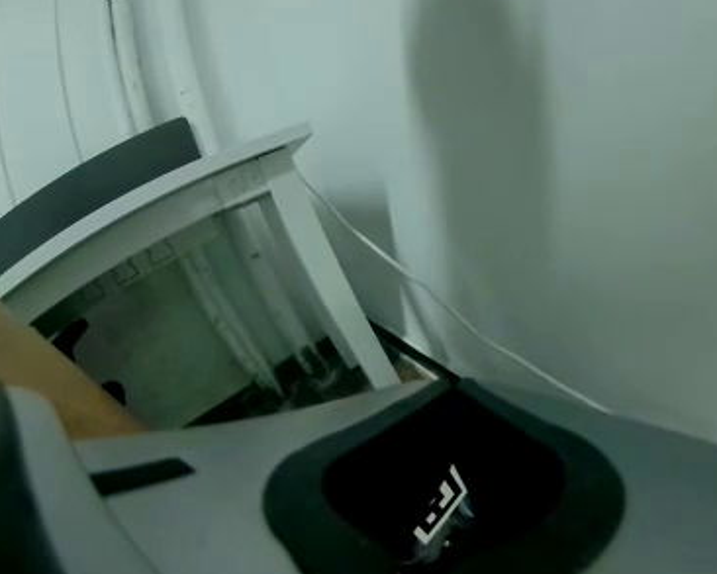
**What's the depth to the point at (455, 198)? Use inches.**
Close to 15.6in.

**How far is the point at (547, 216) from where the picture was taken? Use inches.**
I'd say 10.7in.

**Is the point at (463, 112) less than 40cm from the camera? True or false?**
true

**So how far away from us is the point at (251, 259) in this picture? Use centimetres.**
99.7cm.

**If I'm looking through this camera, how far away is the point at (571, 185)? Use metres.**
About 0.226m.

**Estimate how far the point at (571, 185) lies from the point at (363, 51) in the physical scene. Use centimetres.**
Roughly 38.7cm.

